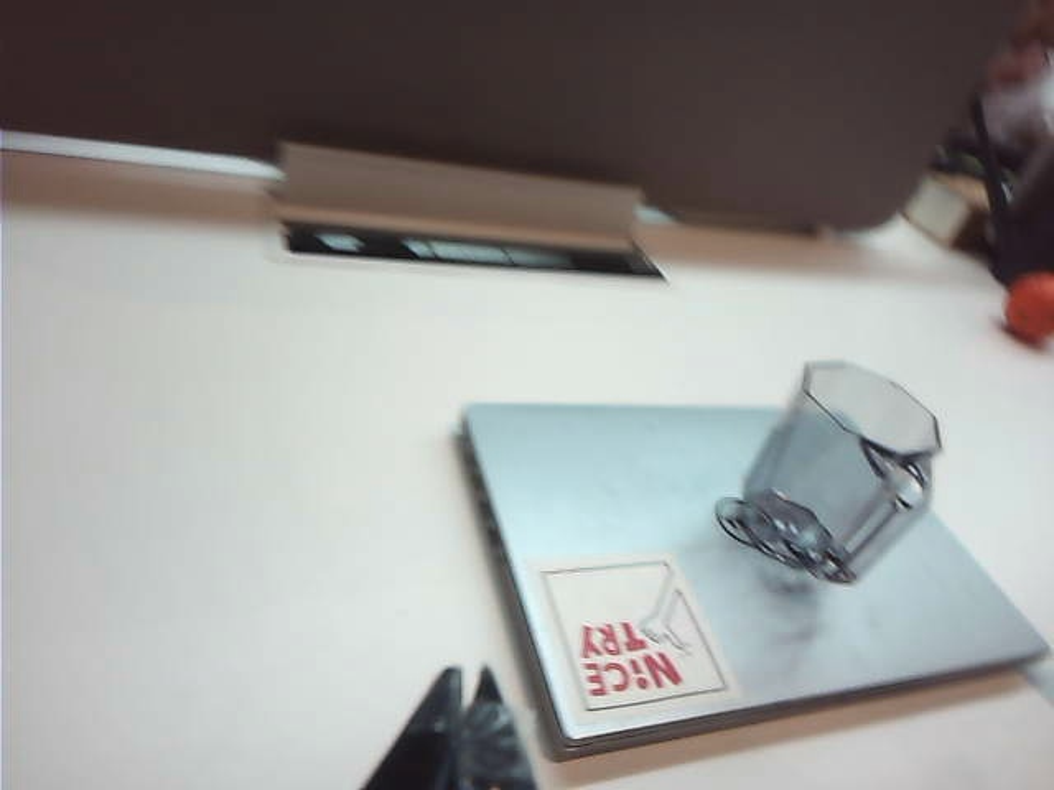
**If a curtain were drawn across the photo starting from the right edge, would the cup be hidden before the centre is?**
yes

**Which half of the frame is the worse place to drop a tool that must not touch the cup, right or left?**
right

